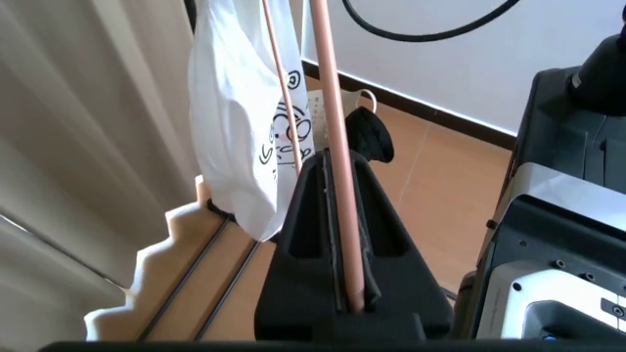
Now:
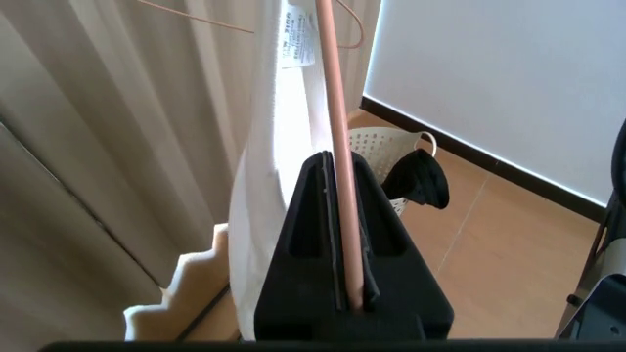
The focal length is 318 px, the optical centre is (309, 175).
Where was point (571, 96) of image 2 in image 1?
[493, 39]
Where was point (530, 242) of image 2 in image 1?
[470, 181]
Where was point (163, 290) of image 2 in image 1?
[126, 290]
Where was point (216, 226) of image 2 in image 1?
[168, 213]
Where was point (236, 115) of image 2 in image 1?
[165, 94]
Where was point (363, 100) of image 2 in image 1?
[302, 64]
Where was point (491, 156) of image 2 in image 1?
[430, 107]
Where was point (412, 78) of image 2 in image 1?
[346, 37]
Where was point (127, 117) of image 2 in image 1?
[33, 110]
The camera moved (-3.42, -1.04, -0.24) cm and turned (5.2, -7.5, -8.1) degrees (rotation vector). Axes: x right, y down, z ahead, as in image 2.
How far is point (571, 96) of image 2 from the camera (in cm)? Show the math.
Match in image 1: (493, 39)
Lens distortion: small
With the camera's turn undone = (493, 39) rotated by (-5.2, 7.5, 8.1) degrees = (563, 93)
Disparity in x = 563 − 571 = -8 px, too small to triangulate
Depth ≈ 112.9 cm
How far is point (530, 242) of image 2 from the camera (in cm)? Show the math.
Match in image 1: (470, 181)
Lens distortion: small
With the camera's turn undone = (470, 181) rotated by (-5.2, 7.5, 8.1) degrees = (523, 239)
Disparity in x = 523 − 530 = -7 px, too small to triangulate
Depth ≈ 131.3 cm
